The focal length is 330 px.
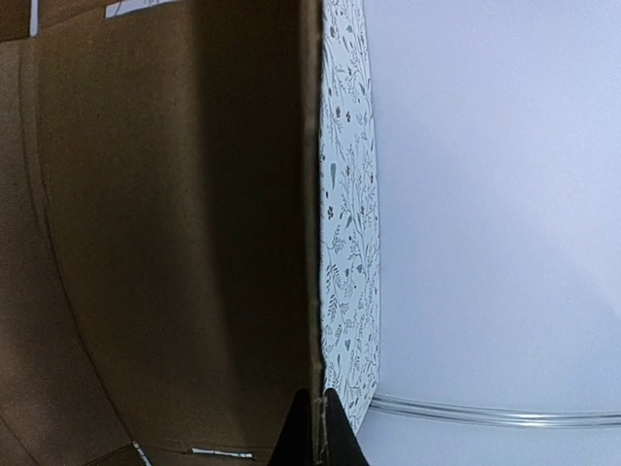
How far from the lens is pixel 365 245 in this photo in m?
0.533

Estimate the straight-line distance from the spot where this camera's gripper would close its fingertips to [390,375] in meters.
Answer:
0.714

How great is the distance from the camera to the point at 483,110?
0.475 meters

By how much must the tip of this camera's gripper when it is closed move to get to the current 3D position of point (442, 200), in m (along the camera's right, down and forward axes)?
(0.230, -0.107, 0.460)

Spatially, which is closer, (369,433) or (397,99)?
(369,433)

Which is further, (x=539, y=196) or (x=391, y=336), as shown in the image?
(x=391, y=336)

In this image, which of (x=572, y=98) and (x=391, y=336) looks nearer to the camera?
(x=572, y=98)

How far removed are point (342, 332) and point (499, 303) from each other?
34.1 centimetres

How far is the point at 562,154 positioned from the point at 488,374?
0.480 metres

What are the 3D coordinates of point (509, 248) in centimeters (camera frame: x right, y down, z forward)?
(35.9, 3.0, 52.7)

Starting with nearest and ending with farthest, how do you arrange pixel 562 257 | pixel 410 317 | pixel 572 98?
pixel 572 98 → pixel 562 257 → pixel 410 317

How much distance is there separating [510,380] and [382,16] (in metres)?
0.782

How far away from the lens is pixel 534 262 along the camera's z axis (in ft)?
1.682

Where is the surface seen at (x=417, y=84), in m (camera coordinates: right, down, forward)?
(0.180, -0.248, 0.506)

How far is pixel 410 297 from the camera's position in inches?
25.08

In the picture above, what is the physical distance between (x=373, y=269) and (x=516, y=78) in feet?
1.391

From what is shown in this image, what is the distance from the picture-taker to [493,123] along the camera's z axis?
18.71 inches

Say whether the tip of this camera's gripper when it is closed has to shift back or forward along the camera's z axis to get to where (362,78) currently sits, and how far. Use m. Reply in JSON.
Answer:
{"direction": "forward", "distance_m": 0.389}

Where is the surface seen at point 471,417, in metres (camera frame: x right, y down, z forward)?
(0.379, 0.444, 0.639)

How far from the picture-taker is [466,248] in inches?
22.07

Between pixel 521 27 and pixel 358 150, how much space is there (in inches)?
14.18

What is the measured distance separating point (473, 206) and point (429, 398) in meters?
0.477

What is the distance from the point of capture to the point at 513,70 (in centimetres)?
43.0

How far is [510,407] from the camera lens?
0.615 metres

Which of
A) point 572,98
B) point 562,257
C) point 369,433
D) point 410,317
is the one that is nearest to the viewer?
point 369,433

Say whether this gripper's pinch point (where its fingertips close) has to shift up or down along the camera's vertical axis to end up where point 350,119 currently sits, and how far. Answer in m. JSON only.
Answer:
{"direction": "up", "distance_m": 0.205}

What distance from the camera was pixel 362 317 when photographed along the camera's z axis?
54.2cm
